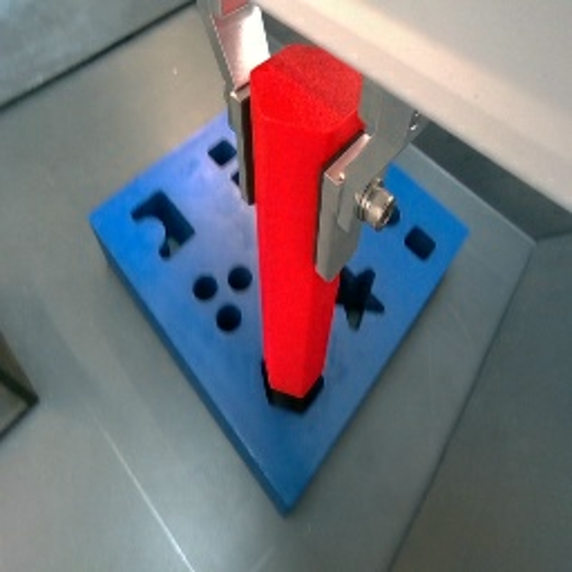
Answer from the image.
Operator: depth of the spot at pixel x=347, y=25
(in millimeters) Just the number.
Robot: 80
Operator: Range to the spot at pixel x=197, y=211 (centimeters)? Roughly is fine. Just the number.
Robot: 29
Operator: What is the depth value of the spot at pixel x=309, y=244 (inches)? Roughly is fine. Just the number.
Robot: 6
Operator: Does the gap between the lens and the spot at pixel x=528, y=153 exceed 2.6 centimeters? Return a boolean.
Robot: true
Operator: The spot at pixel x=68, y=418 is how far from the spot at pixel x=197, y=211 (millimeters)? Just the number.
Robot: 156
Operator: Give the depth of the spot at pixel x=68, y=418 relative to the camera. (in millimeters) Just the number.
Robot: 264
